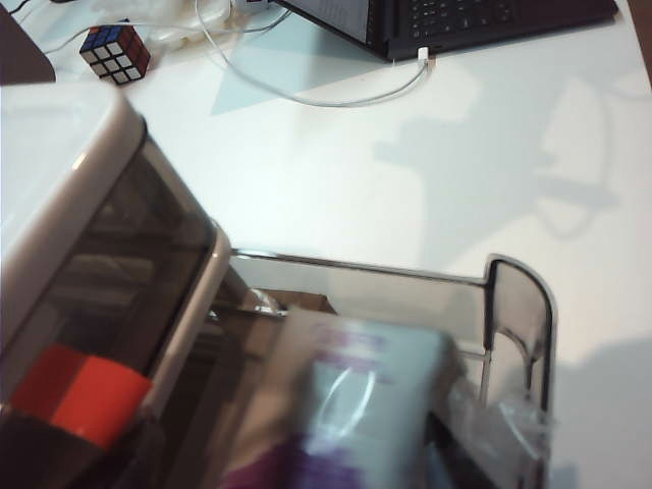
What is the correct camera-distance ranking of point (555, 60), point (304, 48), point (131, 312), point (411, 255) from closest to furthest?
point (131, 312) < point (411, 255) < point (555, 60) < point (304, 48)

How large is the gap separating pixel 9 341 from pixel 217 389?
0.253 feet

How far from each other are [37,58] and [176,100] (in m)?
0.227

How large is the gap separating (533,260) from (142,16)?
0.568 metres

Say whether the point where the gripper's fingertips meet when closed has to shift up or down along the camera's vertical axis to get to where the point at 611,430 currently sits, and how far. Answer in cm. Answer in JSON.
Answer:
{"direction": "down", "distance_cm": 6.5}

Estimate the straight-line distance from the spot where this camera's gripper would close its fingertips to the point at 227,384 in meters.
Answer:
0.075

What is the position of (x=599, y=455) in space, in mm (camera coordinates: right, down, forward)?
(144, 115, 253)

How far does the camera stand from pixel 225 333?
0.173m

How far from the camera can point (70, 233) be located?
0.108 metres

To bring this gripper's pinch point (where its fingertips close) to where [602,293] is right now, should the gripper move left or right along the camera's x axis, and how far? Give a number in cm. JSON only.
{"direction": "right", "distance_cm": 18.4}

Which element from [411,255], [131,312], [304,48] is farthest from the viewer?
[304,48]

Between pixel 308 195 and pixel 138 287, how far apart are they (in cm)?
30.6

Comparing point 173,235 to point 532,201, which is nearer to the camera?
point 173,235

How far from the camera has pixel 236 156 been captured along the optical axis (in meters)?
0.490

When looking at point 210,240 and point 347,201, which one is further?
point 347,201

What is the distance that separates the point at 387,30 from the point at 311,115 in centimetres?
13.9

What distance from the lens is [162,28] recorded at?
62.7 cm

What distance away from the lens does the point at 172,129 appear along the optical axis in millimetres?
552

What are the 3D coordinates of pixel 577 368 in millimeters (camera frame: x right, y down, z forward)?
(147, 74, 282)

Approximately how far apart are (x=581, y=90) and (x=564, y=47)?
0.068 meters

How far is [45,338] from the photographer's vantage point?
0.344 feet

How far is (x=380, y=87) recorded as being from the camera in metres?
0.494

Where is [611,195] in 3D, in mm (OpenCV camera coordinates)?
(206, -38, 345)

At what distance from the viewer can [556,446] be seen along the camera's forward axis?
0.855ft

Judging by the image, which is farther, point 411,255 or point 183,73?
point 183,73

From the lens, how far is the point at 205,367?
163mm

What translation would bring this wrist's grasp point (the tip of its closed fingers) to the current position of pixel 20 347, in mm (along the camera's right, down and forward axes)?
(-58, -16, 5)
